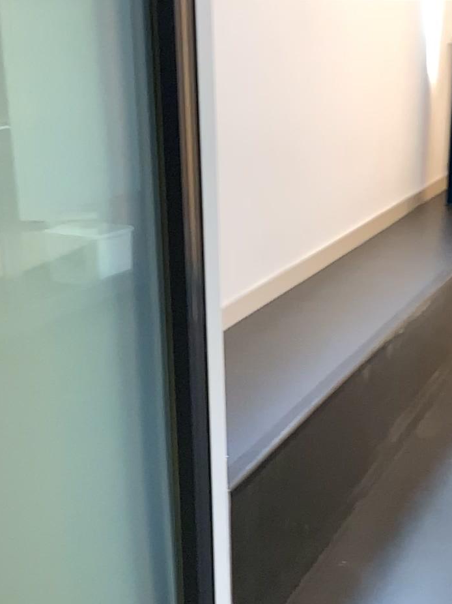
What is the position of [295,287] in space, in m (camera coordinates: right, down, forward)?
(0.27, -0.06, 4.04)

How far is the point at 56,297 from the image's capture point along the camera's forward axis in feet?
5.43

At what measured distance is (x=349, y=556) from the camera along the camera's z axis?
2978 mm

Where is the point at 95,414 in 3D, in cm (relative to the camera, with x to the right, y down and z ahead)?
(-22, 19, 179)

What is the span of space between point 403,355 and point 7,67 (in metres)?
2.54

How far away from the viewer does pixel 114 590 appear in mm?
1907

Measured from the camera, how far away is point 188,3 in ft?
5.79

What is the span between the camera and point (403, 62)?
500 centimetres

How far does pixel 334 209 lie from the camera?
176 inches

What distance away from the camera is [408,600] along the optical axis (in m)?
2.73

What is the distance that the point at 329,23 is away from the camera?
4212mm

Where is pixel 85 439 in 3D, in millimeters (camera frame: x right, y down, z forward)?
(-237, 232, 1771)

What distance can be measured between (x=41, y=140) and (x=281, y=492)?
1378 millimetres

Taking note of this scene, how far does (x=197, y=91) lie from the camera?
6.72 feet
